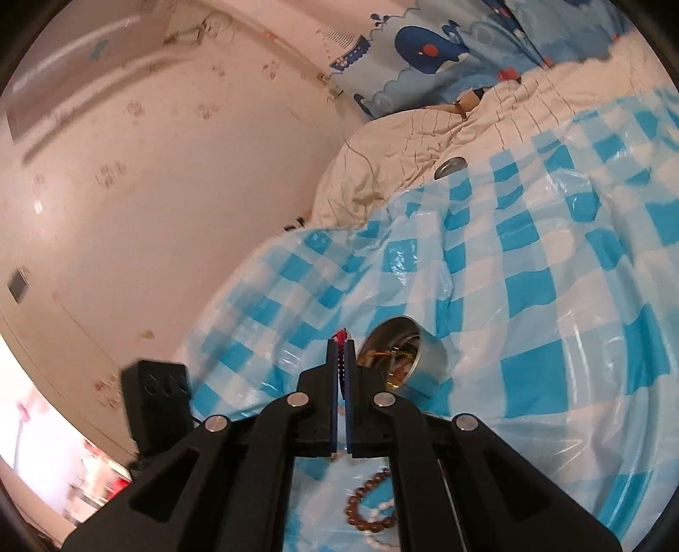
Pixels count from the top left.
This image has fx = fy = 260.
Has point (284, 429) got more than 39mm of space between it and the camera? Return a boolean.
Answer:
True
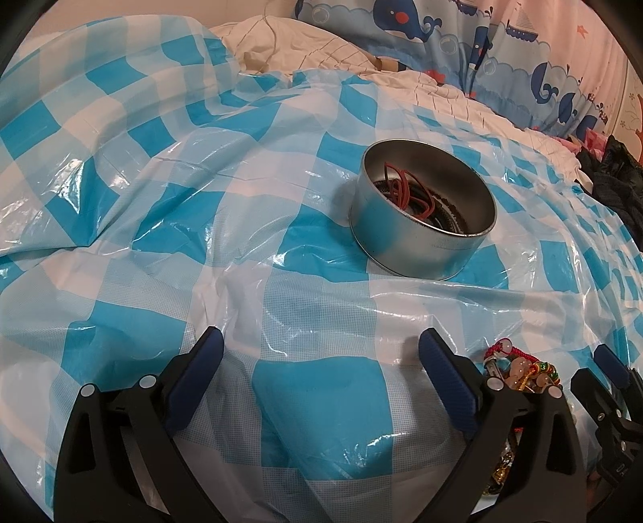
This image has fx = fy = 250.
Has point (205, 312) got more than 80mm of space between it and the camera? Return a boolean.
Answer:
True
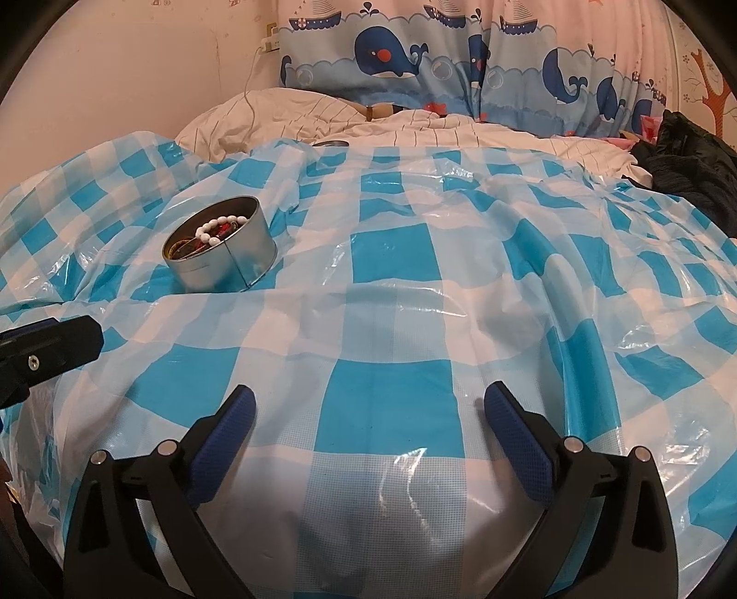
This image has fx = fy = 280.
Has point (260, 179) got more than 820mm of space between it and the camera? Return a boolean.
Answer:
False
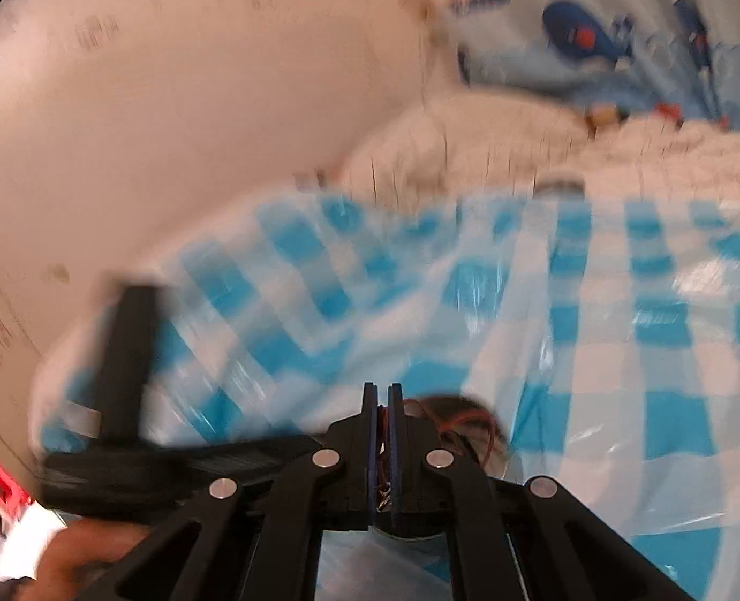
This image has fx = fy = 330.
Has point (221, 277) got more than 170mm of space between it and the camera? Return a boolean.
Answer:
True
